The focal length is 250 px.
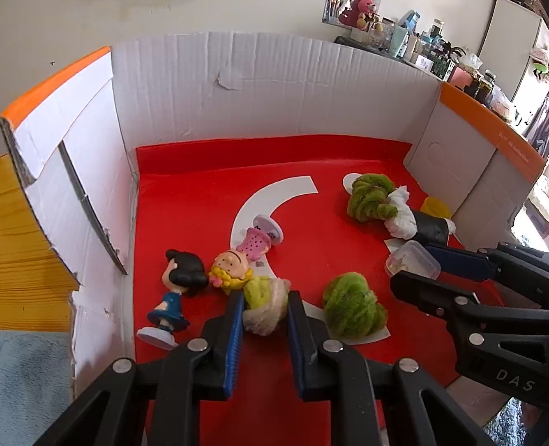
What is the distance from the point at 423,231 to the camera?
0.528 feet

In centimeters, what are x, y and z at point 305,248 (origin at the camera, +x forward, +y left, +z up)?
(15.8, -2.0, -1.6)

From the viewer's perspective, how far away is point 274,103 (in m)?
0.171

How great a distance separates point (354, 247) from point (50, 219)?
0.167m

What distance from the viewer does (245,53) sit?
0.138 meters

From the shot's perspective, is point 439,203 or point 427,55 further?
point 427,55

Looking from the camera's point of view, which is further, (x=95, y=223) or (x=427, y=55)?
(x=427, y=55)

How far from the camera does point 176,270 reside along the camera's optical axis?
0.113 meters

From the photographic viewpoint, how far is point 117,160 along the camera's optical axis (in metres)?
0.134

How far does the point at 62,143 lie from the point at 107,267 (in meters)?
0.069

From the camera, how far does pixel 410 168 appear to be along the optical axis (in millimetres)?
244

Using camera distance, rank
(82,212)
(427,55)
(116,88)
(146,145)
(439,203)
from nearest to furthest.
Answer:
1. (82,212)
2. (116,88)
3. (146,145)
4. (439,203)
5. (427,55)

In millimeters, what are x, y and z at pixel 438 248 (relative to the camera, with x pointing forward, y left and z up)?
(151, -116, -16)

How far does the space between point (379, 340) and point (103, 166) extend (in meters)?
0.177

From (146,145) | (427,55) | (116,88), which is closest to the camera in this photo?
(116,88)

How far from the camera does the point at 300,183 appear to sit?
0.199m

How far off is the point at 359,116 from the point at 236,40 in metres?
0.120

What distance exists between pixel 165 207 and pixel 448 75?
144.2 cm

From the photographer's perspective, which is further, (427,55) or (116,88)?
(427,55)

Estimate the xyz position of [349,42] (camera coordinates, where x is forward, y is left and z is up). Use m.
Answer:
(0.899, -0.348, 0.829)

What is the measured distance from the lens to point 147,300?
119 millimetres

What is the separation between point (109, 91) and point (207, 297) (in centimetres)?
13.7

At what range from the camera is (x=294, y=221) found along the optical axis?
0.172m
